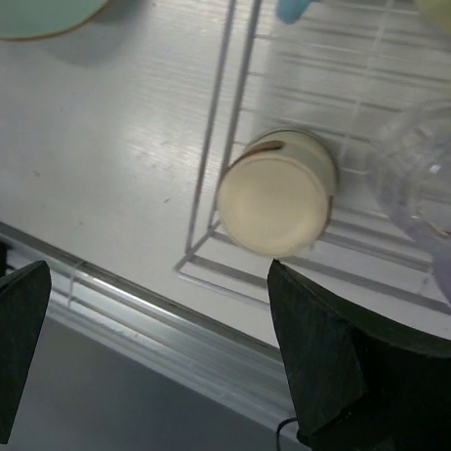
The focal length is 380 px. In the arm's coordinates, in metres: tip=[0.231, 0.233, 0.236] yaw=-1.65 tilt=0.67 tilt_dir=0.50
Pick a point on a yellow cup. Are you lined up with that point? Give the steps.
Yellow cup: pixel (450, 10)
Spot straight below the gripper: (227, 205)
Offset right in the image ≈ 0.104 m
Offset up in the image ≈ 0.109 m
Image right, in the arm's axes = (cos(yaw), sin(yaw)) = (cos(-1.65), sin(-1.65)) = (-0.079, -0.997)
Image up, in the arm's axes = (-sin(yaw), cos(yaw)) = (0.997, -0.079)
Move = offset right × image right + offset up × image up = 0.104 × (-0.079, -0.997) + 0.109 × (0.997, -0.079) = (0.100, -0.112) m
Goal = tip + move = (0.231, 0.233) + (0.100, -0.112) = (0.331, 0.121) m
Length of the move = √(0.100² + (-0.112)²) = 0.150 m
Lined up (within 0.02 m)? 0.150 ≥ 0.02, so no
